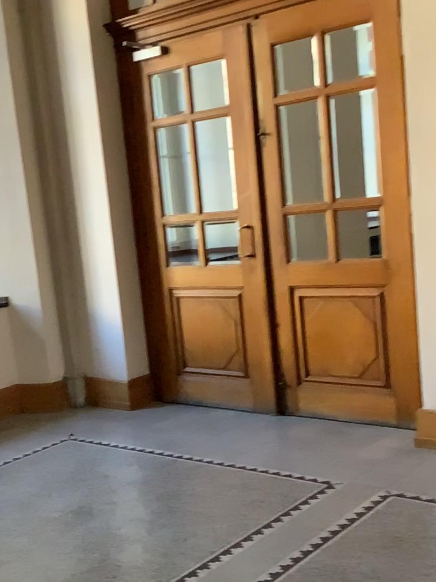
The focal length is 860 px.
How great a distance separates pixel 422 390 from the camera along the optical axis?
497 centimetres

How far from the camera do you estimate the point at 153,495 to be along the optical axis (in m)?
4.53

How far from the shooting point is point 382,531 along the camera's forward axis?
3832 millimetres

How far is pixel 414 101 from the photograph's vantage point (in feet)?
15.7

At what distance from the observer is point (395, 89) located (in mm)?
5013

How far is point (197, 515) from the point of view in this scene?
4.20 m

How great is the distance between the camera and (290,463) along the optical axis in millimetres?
4846
